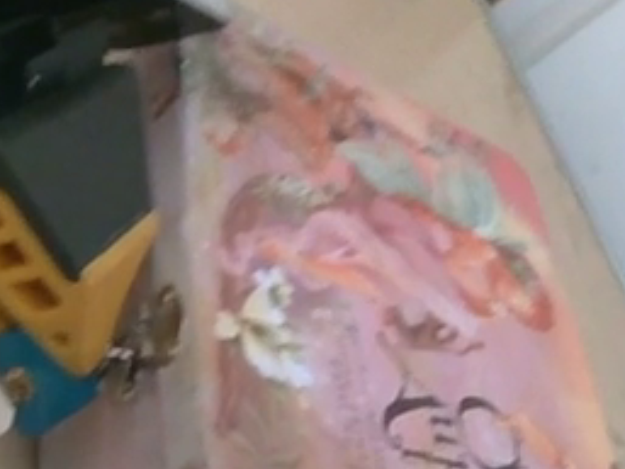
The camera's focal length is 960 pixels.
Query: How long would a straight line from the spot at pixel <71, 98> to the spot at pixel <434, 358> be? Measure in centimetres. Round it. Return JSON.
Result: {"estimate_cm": 15}
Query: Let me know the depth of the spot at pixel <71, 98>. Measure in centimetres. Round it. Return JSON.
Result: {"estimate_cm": 20}
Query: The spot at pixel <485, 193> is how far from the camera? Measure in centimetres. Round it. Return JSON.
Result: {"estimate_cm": 37}
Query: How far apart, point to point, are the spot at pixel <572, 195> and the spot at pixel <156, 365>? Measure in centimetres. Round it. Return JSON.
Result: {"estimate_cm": 45}
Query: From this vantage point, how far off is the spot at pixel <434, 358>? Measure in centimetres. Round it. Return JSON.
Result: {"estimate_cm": 30}
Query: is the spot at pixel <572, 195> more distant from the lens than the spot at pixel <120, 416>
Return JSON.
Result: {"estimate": true}
